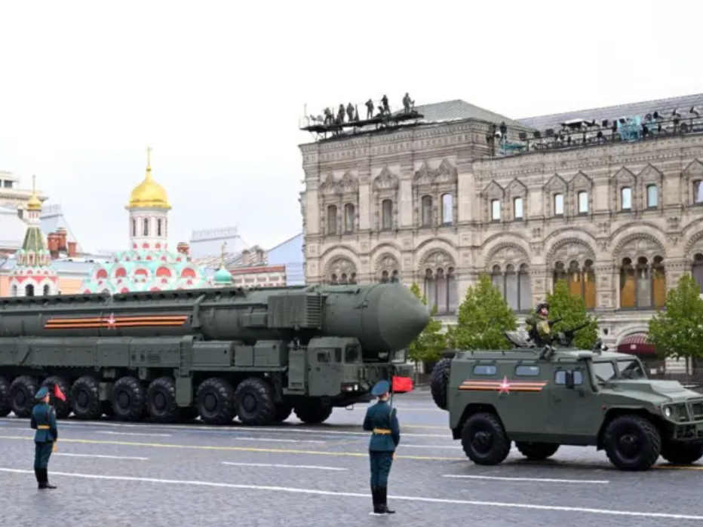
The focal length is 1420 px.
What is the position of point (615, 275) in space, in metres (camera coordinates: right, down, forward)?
(12.19, 0.56, 66.00)

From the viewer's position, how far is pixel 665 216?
63984mm

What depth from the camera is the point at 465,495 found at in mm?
18313

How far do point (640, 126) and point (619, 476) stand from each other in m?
47.9

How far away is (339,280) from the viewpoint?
7582 centimetres

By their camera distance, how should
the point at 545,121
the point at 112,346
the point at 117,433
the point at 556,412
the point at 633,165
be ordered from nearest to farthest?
the point at 556,412 < the point at 117,433 < the point at 112,346 < the point at 633,165 < the point at 545,121

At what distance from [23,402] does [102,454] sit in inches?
568

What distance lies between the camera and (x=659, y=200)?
6420 centimetres

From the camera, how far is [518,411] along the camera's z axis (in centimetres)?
2226

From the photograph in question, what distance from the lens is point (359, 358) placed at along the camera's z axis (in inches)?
1309

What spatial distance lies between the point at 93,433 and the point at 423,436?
7445 mm

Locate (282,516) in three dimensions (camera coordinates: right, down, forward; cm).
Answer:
(-80, 294, 1654)

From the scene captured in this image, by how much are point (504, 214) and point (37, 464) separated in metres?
51.1

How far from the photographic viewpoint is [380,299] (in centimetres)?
3324

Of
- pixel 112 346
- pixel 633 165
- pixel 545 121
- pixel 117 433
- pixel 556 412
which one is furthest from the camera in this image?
pixel 545 121

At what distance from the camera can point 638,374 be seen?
74.6 feet

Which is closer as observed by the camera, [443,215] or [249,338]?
[249,338]

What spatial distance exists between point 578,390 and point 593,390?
0.23m

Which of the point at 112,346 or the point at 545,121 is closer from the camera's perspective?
the point at 112,346

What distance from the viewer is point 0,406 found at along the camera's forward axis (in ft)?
131

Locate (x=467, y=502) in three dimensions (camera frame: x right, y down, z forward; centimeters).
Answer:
(142, 294, 1756)

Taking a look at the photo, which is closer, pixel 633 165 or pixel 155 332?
pixel 155 332

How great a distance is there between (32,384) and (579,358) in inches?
842
